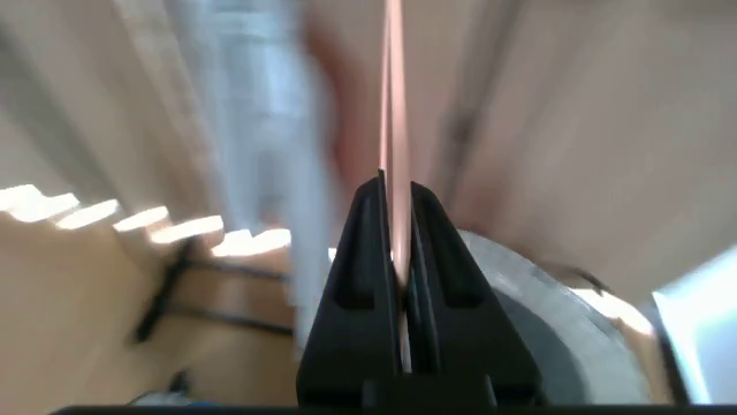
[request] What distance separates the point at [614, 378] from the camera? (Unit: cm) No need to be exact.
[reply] about 69 cm
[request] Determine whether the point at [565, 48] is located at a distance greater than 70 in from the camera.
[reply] nope
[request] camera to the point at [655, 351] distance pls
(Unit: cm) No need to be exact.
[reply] about 113 cm
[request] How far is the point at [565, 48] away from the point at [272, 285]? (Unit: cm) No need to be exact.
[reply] about 99 cm
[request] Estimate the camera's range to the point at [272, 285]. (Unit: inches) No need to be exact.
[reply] about 46 in
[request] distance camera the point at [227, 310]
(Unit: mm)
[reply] about 1143 mm
